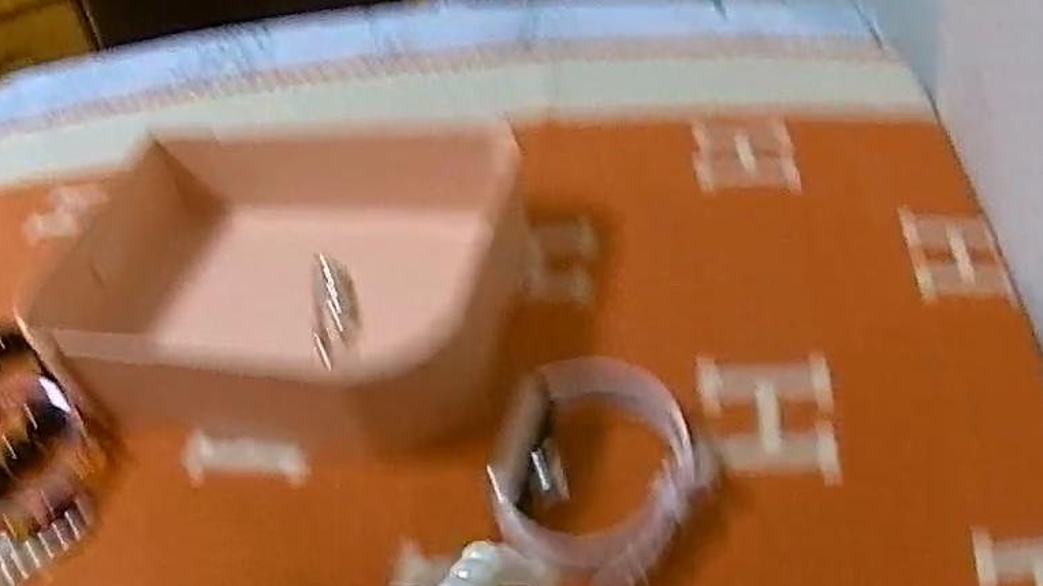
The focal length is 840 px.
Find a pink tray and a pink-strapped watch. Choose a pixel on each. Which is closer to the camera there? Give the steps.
Pink tray: pixel (181, 308), depth ≈ 34.5 cm
Pink-strapped watch: pixel (614, 560), depth ≈ 22.4 cm
Comparison: 22.4 < 34.5
Closer to the camera: pink-strapped watch
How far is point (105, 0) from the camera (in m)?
1.137
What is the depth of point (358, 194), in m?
0.355
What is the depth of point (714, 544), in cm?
23.6
